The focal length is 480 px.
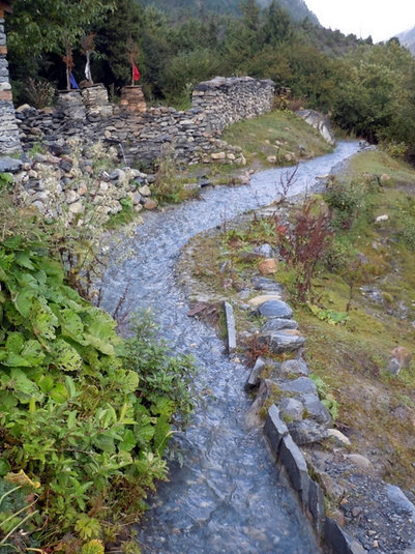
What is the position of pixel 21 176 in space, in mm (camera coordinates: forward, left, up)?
(7349, 2881, 1548)

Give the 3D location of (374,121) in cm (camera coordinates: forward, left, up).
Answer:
(2710, -904, 842)

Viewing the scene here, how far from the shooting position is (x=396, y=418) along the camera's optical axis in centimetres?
531

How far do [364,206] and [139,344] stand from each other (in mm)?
9860

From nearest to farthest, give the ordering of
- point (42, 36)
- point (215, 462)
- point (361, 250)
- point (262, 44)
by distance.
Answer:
point (215, 462)
point (361, 250)
point (42, 36)
point (262, 44)

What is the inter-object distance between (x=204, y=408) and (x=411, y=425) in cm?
226

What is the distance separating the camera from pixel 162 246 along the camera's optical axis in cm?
1000

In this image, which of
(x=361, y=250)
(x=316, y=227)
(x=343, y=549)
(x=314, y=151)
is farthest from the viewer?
(x=314, y=151)

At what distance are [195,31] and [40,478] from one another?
35.6 meters

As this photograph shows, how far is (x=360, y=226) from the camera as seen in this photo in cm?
1245

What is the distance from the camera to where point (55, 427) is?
321 cm

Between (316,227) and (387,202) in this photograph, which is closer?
(316,227)

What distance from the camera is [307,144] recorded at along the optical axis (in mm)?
21981

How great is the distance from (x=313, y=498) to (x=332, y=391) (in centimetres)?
178

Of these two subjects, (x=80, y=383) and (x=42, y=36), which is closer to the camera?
(x=80, y=383)

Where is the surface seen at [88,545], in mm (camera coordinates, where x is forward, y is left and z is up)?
(2873, 739, -1667)

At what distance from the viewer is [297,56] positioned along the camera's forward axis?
27813 millimetres

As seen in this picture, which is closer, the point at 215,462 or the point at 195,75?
the point at 215,462

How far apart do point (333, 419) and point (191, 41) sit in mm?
30023

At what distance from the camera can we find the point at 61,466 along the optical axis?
315cm

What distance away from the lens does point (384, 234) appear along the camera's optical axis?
12.4 m

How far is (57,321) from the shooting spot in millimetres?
4009

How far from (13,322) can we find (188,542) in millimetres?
2233
